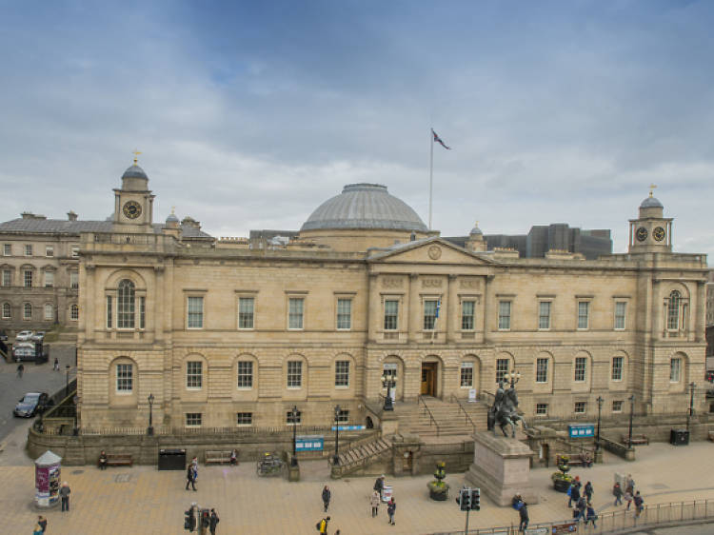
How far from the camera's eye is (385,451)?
34031 millimetres

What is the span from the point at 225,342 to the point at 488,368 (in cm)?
1825

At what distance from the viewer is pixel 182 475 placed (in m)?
32.8

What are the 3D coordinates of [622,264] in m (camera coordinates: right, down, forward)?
(20.08, -0.25, 45.97)

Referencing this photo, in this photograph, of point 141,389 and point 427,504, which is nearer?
point 427,504

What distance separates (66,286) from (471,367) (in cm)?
5596

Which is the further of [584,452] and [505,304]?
[505,304]

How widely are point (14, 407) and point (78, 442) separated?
15255mm

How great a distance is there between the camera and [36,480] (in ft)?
90.2

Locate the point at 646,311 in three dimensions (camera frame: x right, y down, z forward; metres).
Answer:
(21.79, 3.33, 45.62)

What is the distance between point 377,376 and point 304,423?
5.82 metres

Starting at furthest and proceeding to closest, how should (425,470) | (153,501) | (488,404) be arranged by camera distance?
(488,404) → (425,470) → (153,501)

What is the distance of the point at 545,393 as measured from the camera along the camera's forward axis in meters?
44.8

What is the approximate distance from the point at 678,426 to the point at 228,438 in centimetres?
3107

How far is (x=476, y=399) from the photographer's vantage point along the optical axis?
42.4m

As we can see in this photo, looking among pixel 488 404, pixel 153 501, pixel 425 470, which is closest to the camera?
pixel 153 501

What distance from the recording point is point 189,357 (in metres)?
39.3

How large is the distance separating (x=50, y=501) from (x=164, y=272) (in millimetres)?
14499

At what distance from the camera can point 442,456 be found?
34625mm

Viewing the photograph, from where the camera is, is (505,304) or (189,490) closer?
(189,490)

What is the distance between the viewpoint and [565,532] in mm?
25781

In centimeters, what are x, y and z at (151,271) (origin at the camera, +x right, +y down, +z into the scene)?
(-1270, 27, 3756)

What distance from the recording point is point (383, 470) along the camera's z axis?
1335 inches
